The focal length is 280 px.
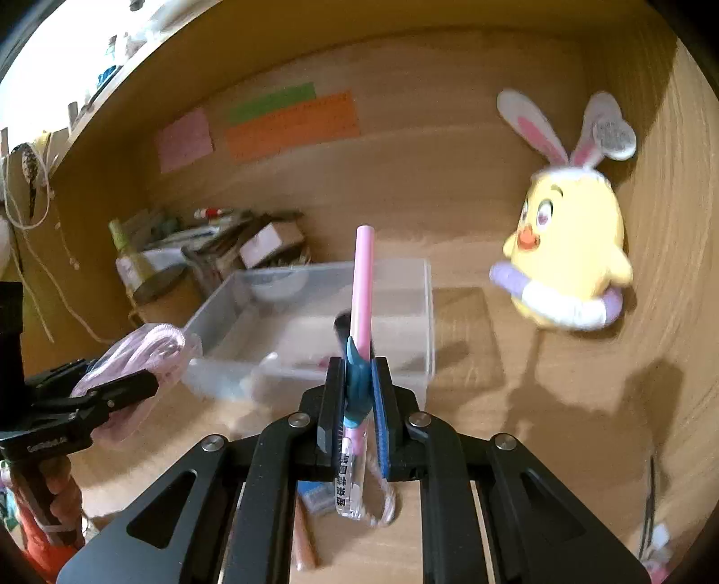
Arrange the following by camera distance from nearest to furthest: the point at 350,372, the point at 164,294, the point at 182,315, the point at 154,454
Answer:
the point at 350,372 < the point at 154,454 < the point at 164,294 < the point at 182,315

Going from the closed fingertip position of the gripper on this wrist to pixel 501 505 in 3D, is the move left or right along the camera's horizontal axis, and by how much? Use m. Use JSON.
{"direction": "right", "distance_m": 0.034}

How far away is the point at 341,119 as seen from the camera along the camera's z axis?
30.6 cm

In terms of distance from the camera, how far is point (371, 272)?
0.442 ft

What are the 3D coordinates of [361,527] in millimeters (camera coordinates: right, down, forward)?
(5, 166, 151)

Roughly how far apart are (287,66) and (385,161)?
0.645 ft

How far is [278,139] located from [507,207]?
0.33 m

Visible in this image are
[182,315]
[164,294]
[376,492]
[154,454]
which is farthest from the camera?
[182,315]

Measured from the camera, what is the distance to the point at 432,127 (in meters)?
0.29

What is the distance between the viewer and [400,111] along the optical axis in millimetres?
284

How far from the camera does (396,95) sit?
27.1 cm

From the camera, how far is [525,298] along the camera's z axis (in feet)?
0.72

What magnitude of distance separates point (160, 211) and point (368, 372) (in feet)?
1.83

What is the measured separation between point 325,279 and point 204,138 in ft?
1.05

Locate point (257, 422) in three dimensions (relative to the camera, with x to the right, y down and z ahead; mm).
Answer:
(-97, 124, 246)

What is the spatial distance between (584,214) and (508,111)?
0.16 meters

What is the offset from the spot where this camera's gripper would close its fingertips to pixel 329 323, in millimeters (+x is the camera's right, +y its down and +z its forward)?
(-33, -5, 226)

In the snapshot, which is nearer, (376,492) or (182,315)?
(376,492)

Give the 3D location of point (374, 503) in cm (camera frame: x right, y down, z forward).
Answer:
(1.5, 15.4, 16.6)

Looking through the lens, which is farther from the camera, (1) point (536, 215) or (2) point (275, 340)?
(2) point (275, 340)

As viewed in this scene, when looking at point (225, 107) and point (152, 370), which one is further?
point (225, 107)

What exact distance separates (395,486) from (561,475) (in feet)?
0.45

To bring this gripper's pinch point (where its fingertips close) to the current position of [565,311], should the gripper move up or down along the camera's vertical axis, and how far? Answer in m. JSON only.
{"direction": "up", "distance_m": 0.025}

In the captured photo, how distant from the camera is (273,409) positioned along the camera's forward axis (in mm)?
255

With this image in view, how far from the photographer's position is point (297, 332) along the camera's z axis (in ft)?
1.15

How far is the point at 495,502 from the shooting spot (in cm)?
4.9

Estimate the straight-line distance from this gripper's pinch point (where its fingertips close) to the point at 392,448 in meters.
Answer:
0.06
